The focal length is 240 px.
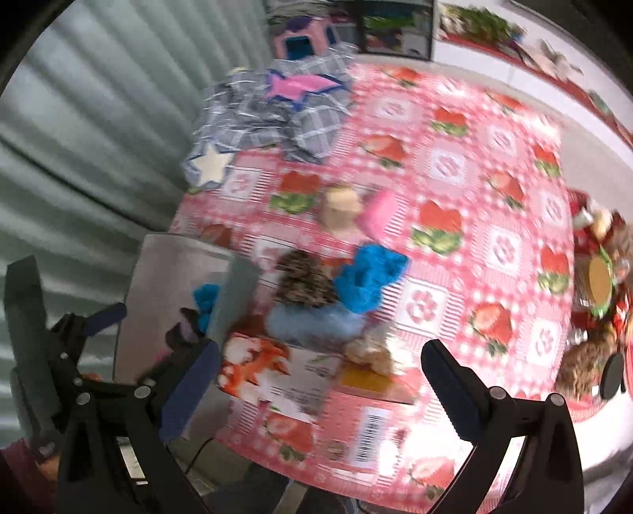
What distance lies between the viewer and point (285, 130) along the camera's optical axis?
0.41 metres

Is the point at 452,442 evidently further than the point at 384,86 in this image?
No

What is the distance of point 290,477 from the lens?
0.27 m

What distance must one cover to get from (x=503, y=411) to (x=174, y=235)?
40.1cm

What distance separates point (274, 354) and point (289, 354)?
18 mm

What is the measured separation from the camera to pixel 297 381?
0.27 meters

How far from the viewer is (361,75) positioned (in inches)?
17.32

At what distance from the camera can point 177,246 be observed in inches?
15.63

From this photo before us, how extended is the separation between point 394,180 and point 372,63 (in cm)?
33.1

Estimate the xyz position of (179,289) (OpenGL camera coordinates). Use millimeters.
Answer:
(-261, -36, -402)

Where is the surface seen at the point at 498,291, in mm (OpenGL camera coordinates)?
(277, -33, -302)

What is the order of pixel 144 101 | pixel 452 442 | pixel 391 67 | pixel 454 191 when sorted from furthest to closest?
pixel 144 101, pixel 391 67, pixel 454 191, pixel 452 442

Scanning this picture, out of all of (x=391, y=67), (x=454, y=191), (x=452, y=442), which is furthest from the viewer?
(x=391, y=67)

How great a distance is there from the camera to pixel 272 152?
0.44 m

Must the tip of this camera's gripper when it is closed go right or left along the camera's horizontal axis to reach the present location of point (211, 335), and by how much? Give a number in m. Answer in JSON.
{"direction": "left", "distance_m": 0.134}

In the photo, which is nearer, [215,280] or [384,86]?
[215,280]

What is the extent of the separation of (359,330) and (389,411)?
0.13 meters

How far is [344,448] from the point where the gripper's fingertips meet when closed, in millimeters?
124

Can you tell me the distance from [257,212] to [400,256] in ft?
0.82

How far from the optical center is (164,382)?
0.07 m

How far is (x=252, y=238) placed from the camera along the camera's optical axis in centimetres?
39.9

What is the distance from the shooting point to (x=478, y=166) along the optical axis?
349 mm

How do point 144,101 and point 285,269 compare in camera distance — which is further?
point 144,101

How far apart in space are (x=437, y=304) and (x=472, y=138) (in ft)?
1.11

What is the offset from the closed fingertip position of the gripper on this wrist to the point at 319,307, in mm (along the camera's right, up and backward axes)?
(-1, -12, -184)

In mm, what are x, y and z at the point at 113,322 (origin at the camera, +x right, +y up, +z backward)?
(-205, -53, -175)

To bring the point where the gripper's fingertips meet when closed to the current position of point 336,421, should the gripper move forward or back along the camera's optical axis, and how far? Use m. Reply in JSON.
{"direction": "forward", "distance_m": 0.046}
